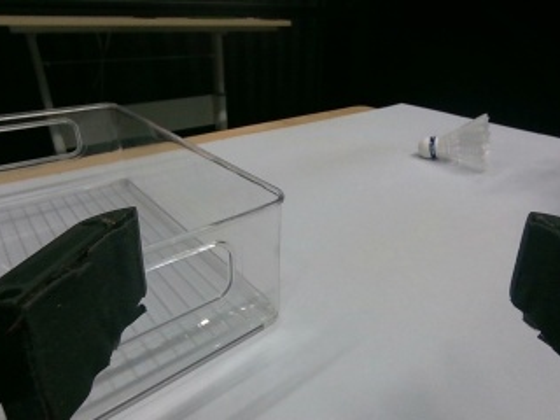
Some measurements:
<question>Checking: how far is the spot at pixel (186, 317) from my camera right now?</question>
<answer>The camera is 17.3 cm from the spot at pixel (186, 317).</answer>
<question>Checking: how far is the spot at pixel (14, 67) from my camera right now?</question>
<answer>The camera is 151.5 cm from the spot at pixel (14, 67).</answer>
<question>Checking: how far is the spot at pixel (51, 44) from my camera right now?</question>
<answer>The camera is 156.9 cm from the spot at pixel (51, 44).</answer>
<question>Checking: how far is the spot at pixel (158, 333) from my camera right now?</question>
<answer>The camera is 16.7 cm from the spot at pixel (158, 333).</answer>
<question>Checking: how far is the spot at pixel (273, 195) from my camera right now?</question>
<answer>The camera is 18.5 cm from the spot at pixel (273, 195).</answer>
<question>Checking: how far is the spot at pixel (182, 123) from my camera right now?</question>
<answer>The camera is 188.3 cm from the spot at pixel (182, 123).</answer>
